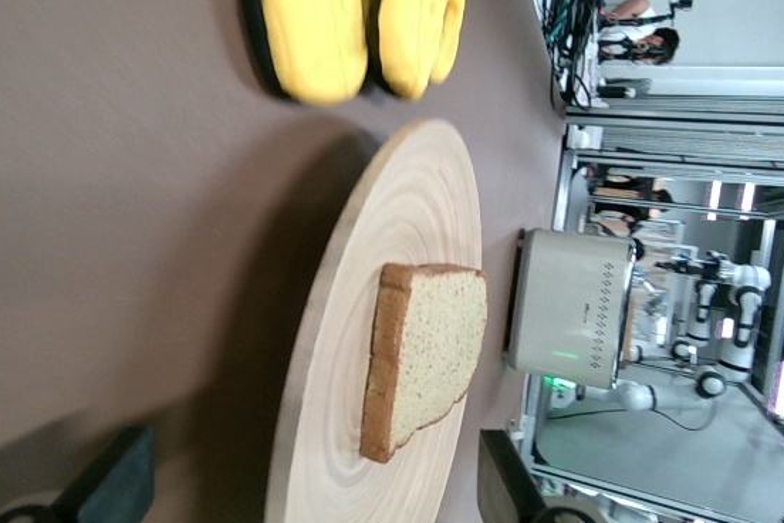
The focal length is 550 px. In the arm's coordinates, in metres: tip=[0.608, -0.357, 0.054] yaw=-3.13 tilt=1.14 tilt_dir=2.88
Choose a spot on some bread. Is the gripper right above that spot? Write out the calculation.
Bread: at (431, 307)
Where the gripper would land: (165, 390)
Error right in the picture ~ 0.158 m
Error up in the picture ~ -0.033 m, after correcting for the viewing angle (in raw pixels, the point is above the landing spot)
Picture right, in the arm's axes = (cos(yaw), sin(yaw)) = (cos(-3.13), sin(-3.13)) = (-1.000, -0.012)
Picture up, in the arm's axes = (-sin(yaw), cos(yaw)) = (0.012, -1.000)
Move = error right * picture right + error up * picture up = 0.158 * (-1.000, -0.012) + (-0.033) * (0.012, -1.000) = (-0.158, 0.031) m
Goal = tip + move = (0.608, -0.357) + (-0.158, 0.031) = (0.450, -0.326) m
Length of the move = sqrt((-0.158)**2 + 0.031**2) = 0.161 m
Lined up (within 0.02 m)? 0.161 >= 0.02, so no
